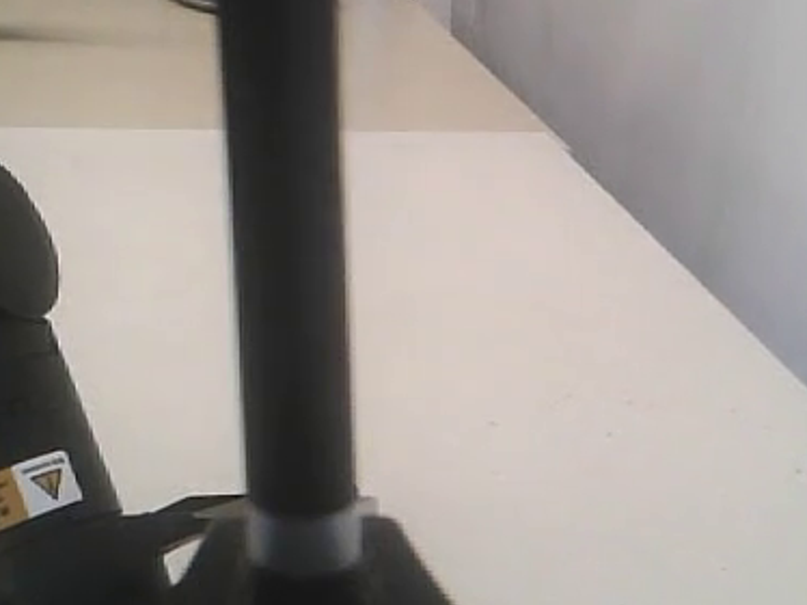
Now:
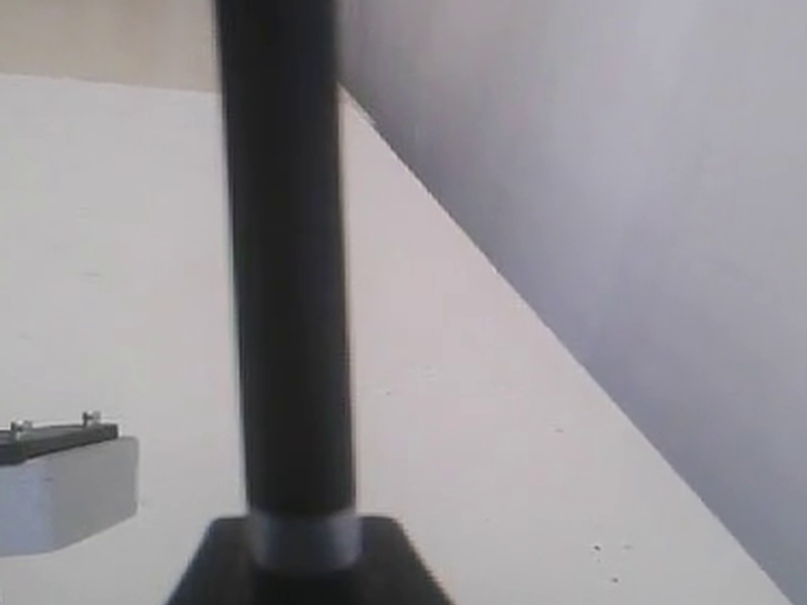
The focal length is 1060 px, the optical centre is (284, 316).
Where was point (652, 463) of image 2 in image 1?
out of view
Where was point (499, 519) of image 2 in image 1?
[740, 566]
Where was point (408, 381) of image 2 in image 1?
[629, 420]
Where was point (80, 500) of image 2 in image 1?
hidden
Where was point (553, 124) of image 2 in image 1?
[768, 140]
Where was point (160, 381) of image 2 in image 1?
[375, 427]
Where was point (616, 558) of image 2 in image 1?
out of view
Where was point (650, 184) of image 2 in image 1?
out of view
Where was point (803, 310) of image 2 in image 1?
out of view
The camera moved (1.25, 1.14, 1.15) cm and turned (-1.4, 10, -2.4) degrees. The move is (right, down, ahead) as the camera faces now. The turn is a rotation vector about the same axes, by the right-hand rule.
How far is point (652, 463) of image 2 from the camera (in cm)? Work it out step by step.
In image 1: out of view, so can't triangulate
Depth by eye ≈ 57.1 cm
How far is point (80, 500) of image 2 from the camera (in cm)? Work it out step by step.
In image 1: hidden, so can't triangulate
Depth by eye ≈ 26.3 cm
